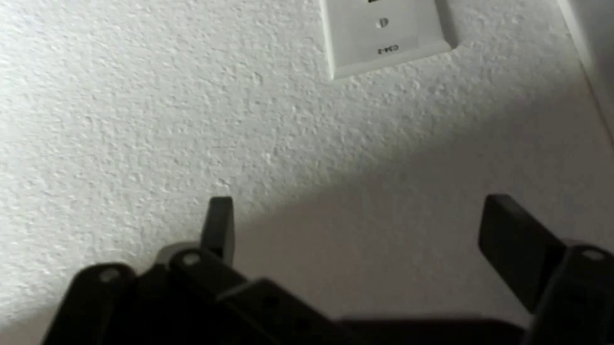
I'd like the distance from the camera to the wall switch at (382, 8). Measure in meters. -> 0.289 m
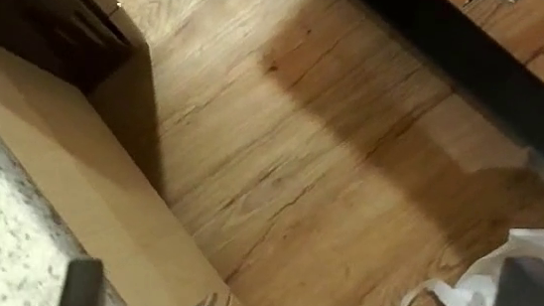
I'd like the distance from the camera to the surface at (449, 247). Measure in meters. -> 1.210 m
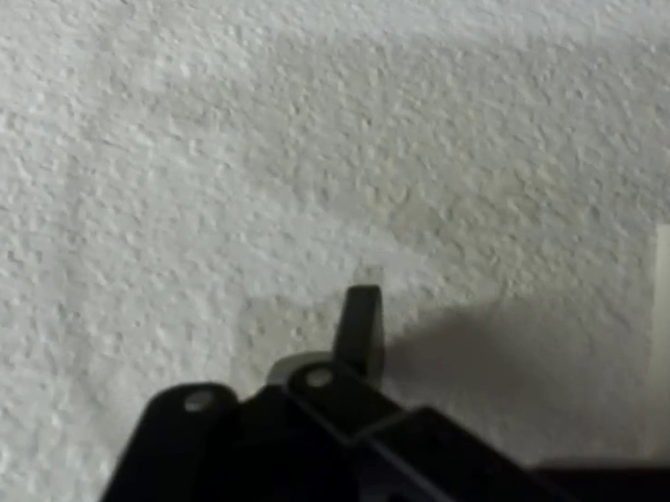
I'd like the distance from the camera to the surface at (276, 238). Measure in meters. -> 0.187 m
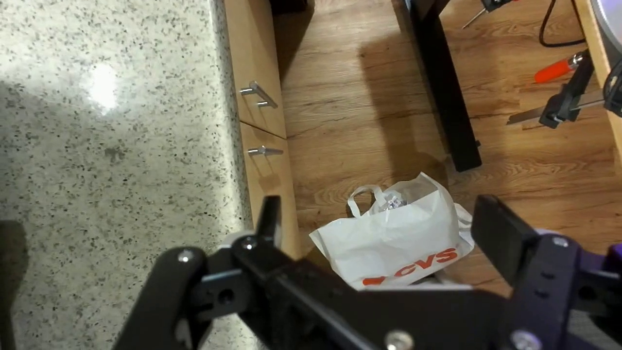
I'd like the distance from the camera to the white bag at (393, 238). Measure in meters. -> 0.884 m
